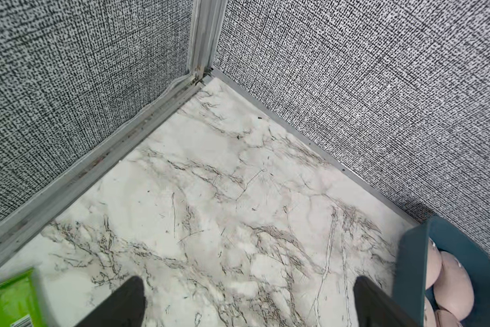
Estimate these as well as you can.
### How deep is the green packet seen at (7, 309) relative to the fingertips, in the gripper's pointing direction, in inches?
2.6 in

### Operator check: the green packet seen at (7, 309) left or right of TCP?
left

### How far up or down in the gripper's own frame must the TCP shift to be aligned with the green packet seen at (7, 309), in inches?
down: 4.9 in

